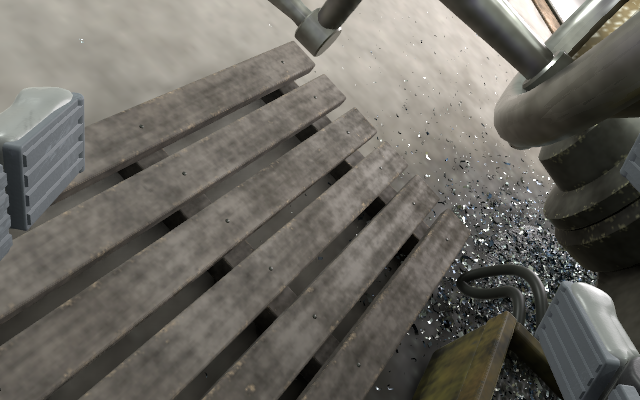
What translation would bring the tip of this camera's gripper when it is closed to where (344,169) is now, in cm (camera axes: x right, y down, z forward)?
(3.6, -4.7, 85.2)

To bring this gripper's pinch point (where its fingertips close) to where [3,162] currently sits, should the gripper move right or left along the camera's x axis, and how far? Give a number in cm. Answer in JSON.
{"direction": "left", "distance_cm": 6.8}

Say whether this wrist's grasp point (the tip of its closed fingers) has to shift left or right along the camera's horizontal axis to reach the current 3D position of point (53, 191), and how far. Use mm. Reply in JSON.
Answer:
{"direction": "left", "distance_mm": 65}

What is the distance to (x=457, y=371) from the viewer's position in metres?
0.789

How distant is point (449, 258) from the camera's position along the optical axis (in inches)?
37.85

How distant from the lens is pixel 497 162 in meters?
1.387

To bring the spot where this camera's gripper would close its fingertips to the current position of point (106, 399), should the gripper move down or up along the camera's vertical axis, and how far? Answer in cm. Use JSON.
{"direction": "down", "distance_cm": 19.2}

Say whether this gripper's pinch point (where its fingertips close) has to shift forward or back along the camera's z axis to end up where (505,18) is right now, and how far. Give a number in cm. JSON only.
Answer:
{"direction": "forward", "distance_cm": 9.2}

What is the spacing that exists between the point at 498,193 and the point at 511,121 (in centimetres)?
114.7

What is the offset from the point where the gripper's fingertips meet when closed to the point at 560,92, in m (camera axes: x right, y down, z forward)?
(0.068, -0.028, 0.034)

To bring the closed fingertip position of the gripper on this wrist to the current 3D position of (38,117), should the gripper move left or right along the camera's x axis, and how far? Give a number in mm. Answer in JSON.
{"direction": "left", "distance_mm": 65}

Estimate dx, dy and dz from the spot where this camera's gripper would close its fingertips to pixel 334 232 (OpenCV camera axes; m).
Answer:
(0.015, 0.052, 0.696)

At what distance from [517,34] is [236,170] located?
608 mm

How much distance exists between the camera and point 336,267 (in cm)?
80.7

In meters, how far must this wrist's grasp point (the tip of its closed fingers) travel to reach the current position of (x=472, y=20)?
0.132

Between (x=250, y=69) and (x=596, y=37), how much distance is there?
71.2 centimetres

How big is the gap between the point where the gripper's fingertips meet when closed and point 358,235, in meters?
0.728

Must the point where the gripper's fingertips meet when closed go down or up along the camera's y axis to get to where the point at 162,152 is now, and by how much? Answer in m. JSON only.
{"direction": "up", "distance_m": 0.058}

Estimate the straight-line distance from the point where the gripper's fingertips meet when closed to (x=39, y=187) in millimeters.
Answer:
69

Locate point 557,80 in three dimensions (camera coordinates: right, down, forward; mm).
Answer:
(74, -37, 183)
